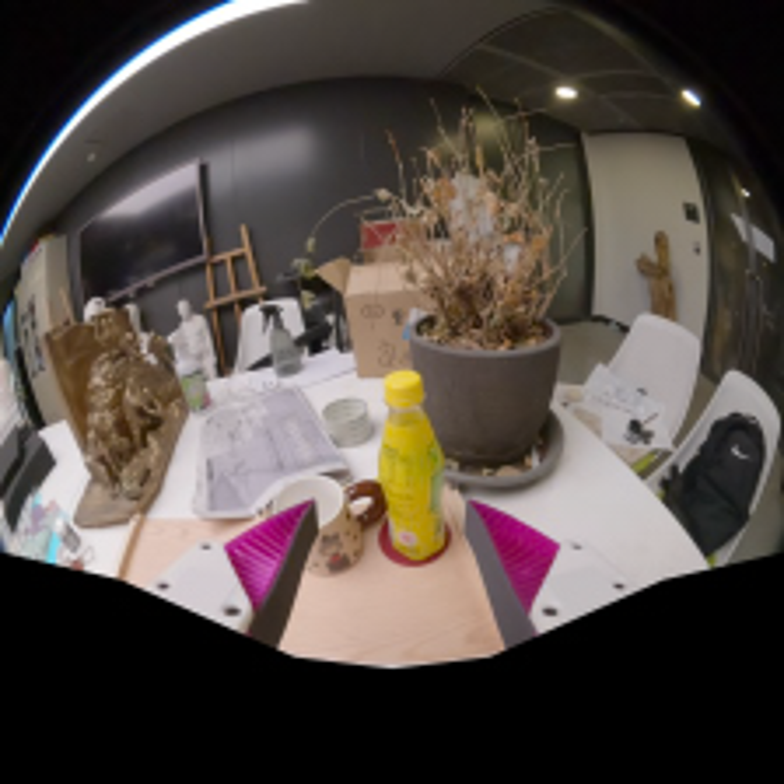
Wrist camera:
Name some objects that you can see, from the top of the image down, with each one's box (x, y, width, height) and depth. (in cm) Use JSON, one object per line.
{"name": "wooden easel", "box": [203, 224, 63, 147], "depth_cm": 208.1}
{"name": "cardboard box", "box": [318, 259, 109, 119], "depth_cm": 67.4}
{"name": "white chair", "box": [234, 298, 70, 73], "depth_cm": 163.6}
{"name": "spray bottle", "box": [259, 304, 42, 74], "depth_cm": 82.1}
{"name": "gray plant pot", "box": [410, 318, 150, 148], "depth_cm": 36.8}
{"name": "yellow bottle", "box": [378, 371, 66, 189], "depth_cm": 25.3}
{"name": "gray tray", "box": [444, 410, 120, 80], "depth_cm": 46.5}
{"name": "ceramic mug", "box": [273, 476, 112, 102], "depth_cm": 29.9}
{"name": "red round coaster", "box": [378, 518, 74, 49], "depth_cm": 34.2}

